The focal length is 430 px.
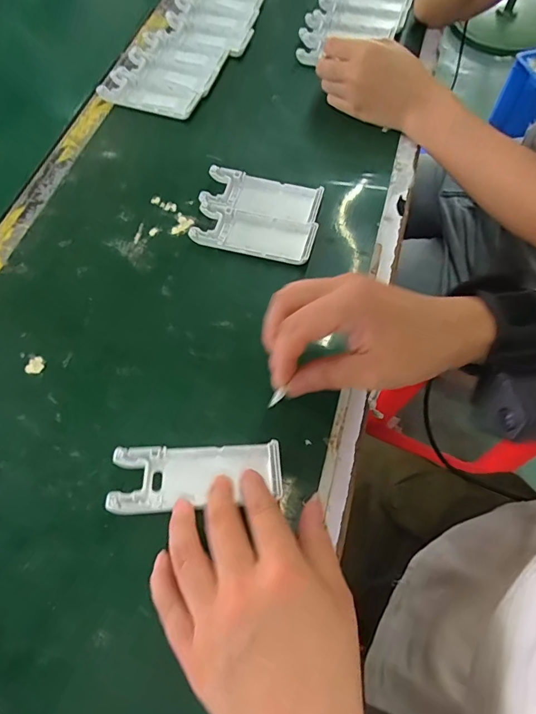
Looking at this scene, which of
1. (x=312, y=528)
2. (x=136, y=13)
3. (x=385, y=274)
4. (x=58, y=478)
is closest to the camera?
(x=312, y=528)

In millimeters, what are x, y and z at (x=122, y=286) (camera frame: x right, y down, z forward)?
(-121, -58, 357)

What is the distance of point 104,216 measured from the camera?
0.39 m

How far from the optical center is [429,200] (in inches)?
25.22

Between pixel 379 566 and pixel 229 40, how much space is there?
59.3 cm

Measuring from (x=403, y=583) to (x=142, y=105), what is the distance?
1.700 ft

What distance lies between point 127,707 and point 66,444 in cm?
15.5

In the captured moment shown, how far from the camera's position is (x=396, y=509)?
416 mm

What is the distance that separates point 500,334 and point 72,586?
0.28 meters

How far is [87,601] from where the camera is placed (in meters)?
0.25

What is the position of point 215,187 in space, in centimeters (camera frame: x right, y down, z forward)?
(-4.8, -15.5, 39.3)

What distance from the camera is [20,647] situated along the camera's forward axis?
241 mm

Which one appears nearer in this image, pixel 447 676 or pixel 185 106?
pixel 447 676

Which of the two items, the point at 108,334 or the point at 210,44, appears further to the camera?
the point at 210,44

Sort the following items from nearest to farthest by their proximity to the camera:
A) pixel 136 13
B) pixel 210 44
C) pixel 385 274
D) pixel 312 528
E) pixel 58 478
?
pixel 312 528, pixel 58 478, pixel 385 274, pixel 210 44, pixel 136 13

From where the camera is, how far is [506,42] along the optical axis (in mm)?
1859

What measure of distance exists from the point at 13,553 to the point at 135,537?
0.08 m

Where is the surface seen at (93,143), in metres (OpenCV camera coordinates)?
(-0.173, -0.212, 0.427)

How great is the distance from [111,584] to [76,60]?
176.2 centimetres

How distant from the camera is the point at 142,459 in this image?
0.28 metres

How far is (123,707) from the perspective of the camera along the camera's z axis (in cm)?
22.9

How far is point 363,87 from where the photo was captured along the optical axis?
412 millimetres
